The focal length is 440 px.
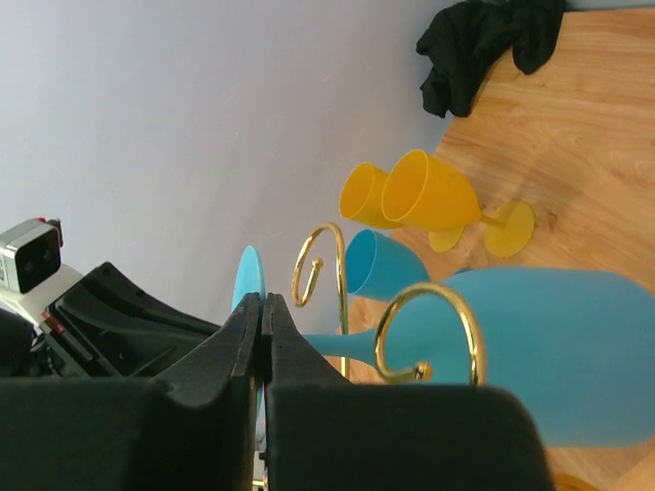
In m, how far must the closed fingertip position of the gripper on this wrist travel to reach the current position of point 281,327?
0.04

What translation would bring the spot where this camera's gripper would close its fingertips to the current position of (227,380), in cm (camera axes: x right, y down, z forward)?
(0.4, 0.4, -7.4)

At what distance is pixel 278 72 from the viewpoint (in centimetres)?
69.6

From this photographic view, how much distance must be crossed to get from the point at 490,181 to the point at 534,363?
0.50 meters

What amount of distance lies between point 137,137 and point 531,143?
0.57m

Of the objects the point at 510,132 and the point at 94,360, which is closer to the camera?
the point at 94,360

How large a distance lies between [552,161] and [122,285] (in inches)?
19.69

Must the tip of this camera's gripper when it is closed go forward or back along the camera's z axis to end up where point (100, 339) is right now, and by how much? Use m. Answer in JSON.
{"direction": "forward", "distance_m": 0.152}

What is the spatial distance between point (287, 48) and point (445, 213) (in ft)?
1.25

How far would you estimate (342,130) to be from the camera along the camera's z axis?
0.77 m

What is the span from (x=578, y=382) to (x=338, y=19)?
0.66 m

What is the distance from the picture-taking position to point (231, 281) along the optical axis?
2.744 feet

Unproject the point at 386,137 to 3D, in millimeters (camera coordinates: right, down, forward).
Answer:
(102, -192, 796)

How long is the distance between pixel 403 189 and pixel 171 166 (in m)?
0.39

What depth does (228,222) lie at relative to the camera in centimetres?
78.3

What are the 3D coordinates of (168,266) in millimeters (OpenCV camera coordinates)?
(-295, 39, 788)

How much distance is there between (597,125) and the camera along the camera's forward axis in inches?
20.25

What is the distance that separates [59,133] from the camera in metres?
0.64

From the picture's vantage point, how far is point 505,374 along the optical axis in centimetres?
17.0

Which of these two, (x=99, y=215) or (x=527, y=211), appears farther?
(x=99, y=215)

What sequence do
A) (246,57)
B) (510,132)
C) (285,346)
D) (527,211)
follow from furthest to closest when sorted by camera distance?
(246,57), (510,132), (527,211), (285,346)

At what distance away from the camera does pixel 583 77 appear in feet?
1.80

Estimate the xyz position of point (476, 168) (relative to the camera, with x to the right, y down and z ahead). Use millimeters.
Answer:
(215, -113, 667)

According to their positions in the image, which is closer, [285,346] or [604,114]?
[285,346]

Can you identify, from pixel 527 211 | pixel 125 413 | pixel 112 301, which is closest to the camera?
pixel 125 413

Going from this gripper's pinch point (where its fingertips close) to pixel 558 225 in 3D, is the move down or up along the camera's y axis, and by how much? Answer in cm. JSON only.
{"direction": "up", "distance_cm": 4.1}

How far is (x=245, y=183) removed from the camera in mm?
760
